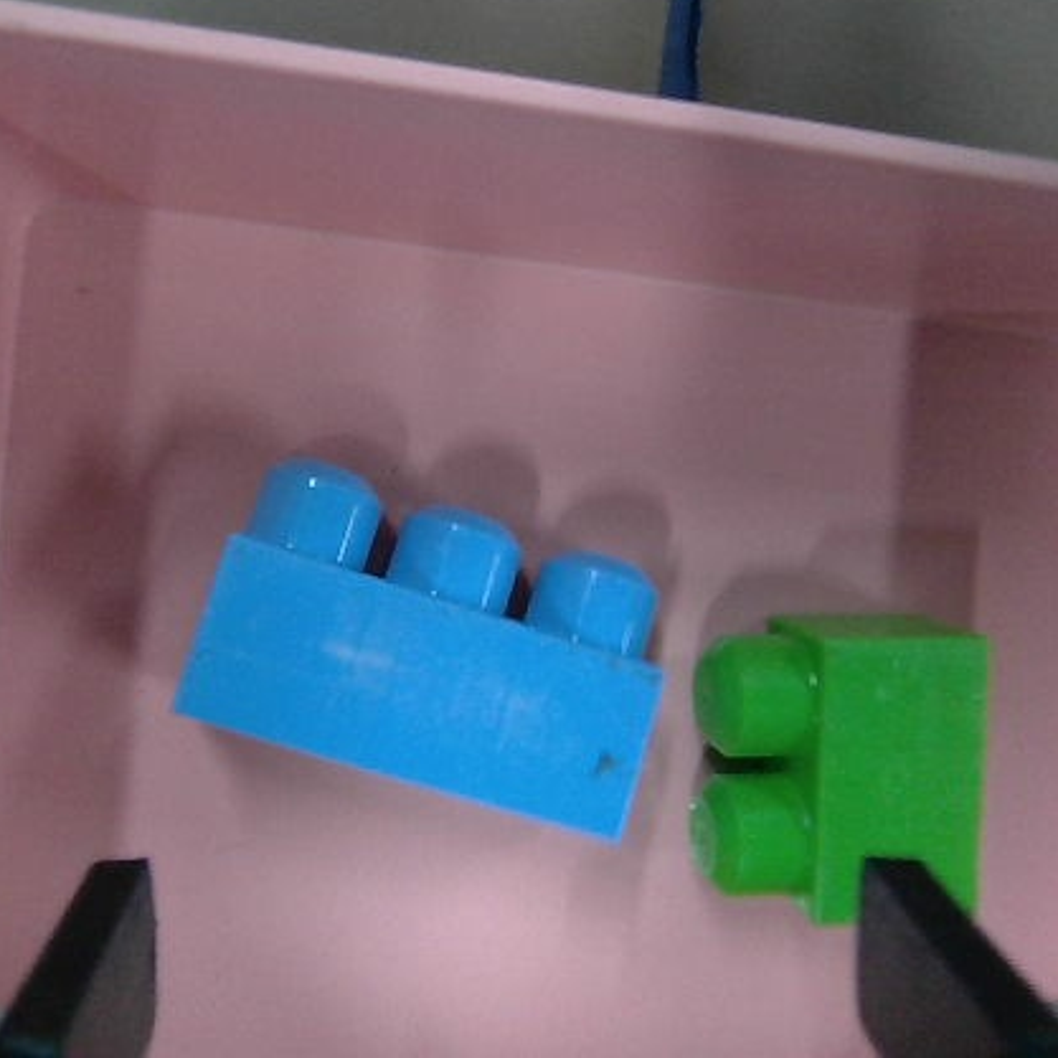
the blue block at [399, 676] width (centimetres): 6
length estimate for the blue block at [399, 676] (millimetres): 93
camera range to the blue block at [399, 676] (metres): 0.24
